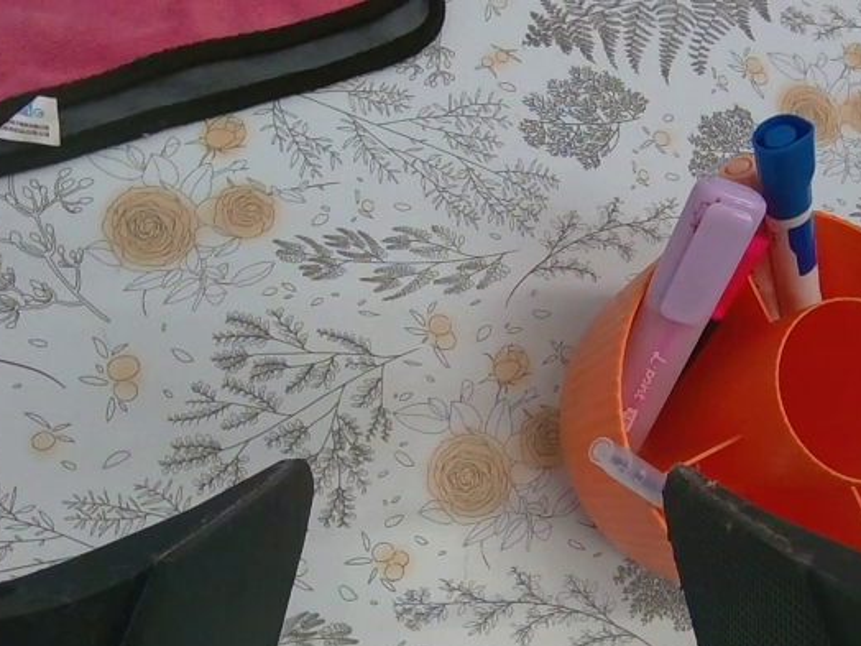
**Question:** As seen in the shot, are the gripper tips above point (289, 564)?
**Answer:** yes

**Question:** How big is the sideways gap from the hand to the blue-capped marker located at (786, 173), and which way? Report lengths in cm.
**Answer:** right by 9.1

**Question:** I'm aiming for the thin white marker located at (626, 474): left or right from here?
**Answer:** right

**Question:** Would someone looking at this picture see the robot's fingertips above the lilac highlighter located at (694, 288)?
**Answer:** no

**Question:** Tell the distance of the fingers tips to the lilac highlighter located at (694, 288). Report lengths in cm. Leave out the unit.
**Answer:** 10.5

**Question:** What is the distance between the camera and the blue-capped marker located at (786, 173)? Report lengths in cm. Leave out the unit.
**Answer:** 19.3

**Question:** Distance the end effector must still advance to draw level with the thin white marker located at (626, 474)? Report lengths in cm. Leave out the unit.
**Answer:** 2.2

